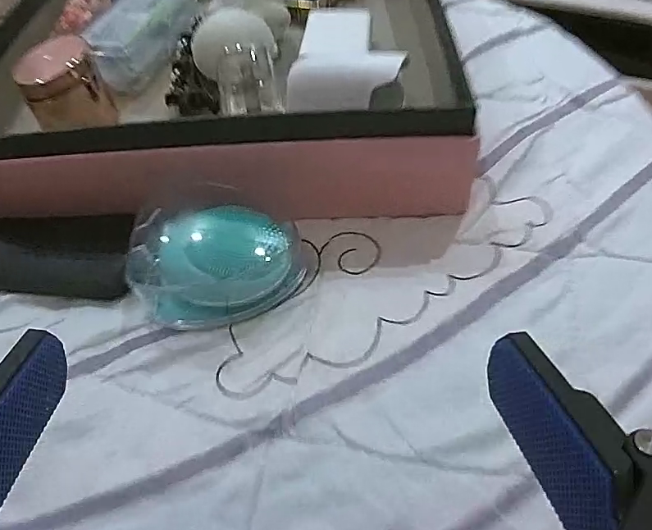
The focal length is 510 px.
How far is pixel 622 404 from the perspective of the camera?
0.549 feet

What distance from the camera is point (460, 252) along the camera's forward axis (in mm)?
213

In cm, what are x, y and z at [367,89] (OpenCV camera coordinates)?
(1.8, -7.1, 20.0)

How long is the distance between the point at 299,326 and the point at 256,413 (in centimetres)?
3.9

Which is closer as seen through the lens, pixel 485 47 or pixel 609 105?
pixel 609 105

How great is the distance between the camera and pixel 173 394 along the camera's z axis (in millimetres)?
186

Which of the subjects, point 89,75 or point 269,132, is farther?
point 89,75

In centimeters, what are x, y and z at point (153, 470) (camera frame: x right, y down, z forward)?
(-6.1, 7.7, 16.8)

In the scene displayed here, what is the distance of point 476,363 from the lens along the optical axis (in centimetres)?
18.5

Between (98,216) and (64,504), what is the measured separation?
0.135 metres

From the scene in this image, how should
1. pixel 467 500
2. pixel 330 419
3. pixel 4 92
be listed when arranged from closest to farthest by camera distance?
1. pixel 467 500
2. pixel 330 419
3. pixel 4 92

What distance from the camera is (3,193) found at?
0.710 ft

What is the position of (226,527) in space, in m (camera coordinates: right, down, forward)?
(-0.031, 0.092, 0.156)

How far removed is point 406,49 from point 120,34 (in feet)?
0.584

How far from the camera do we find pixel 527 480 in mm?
158

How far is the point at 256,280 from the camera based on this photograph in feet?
0.630

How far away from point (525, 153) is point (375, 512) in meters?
0.180

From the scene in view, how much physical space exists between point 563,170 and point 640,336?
9.3 centimetres

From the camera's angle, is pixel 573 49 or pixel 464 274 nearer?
pixel 464 274

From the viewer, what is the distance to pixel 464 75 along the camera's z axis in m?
0.187

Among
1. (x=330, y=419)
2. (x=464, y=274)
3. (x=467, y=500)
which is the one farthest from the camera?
(x=464, y=274)

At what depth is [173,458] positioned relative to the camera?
17.1cm

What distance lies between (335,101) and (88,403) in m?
0.163
